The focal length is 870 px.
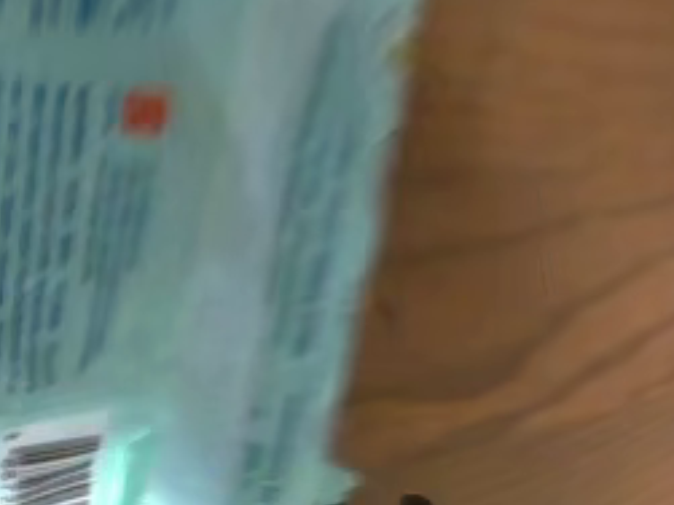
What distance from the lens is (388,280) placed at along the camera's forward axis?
20.4 centimetres

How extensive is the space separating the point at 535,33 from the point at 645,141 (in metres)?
0.070

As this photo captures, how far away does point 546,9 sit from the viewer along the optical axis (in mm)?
234

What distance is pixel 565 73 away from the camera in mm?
244

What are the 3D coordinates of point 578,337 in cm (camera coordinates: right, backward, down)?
(7.4, -26.5, 2.6)

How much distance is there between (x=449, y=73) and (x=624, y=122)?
8.5 cm

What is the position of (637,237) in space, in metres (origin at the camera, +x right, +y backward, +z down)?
(0.099, -0.283, -0.005)

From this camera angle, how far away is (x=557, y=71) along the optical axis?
0.242 meters

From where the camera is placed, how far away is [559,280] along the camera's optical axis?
254 mm

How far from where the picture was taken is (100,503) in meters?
0.148

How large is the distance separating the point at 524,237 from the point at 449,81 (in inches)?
2.09

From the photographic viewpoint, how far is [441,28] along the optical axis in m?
0.207

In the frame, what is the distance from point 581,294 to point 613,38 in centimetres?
7.7

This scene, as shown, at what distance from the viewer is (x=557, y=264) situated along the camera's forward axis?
0.253 metres

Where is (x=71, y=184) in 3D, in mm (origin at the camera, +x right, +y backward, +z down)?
(-41, -134, -10)

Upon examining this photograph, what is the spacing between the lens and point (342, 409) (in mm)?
200
